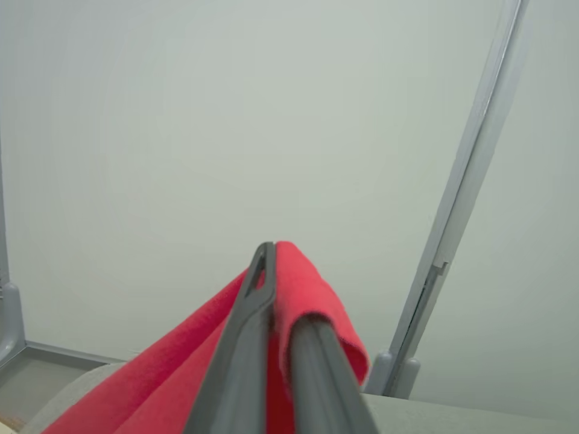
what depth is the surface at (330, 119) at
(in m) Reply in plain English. The range from the camera to the surface at (330, 119) is 0.599 metres.
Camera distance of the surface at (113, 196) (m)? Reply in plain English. The surface at (113, 196) sits 0.627 metres from the camera.
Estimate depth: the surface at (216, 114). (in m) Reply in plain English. In this image, the depth of the surface at (216, 114) is roughly 0.593 metres.
